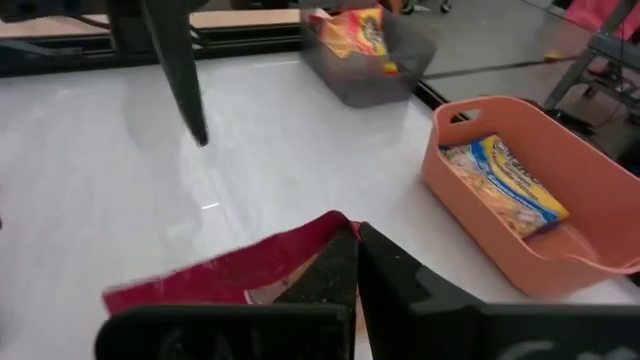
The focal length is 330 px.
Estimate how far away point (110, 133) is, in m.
0.341
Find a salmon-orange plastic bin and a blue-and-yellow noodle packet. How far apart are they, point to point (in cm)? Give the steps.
Salmon-orange plastic bin: at (554, 263), depth ≈ 23.7 cm
Blue-and-yellow noodle packet: at (512, 191), depth ≈ 32.5 cm
Offset across the image ≈ 5.5 cm
Depth offset = 32.5 − 23.7 = 8.8 cm
Distance = √(offset across the image² + depth offset²) = √(5.5² + 8.8²) = 10.4 cm
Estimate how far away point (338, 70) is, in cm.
43.4
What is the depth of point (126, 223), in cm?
27.2
